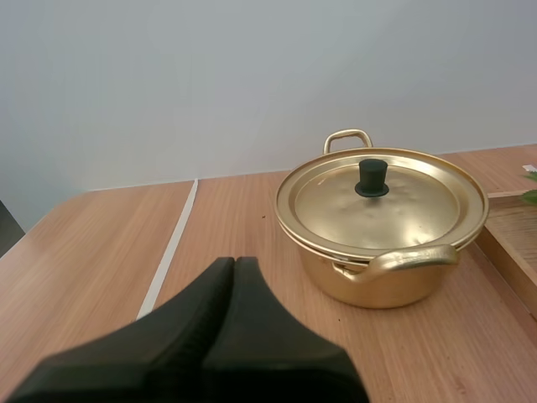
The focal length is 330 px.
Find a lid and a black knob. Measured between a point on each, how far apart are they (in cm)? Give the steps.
Lid: at (338, 206), depth ~ 27.0 cm
Black knob: at (372, 186), depth ~ 26.8 cm
Difference in the image plane ~ 3.1 cm
Depth difference = 27.0 - 26.8 = 0.2 cm
Distance = sqrt(difference in the image plane**2 + depth difference**2) = sqrt(3.1**2 + 0.2**2) = 3.1 cm
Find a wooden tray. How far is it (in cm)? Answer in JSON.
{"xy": [508, 238], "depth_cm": 30.5}
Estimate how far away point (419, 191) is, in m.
0.274
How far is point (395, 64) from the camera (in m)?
0.416
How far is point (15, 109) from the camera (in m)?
0.453
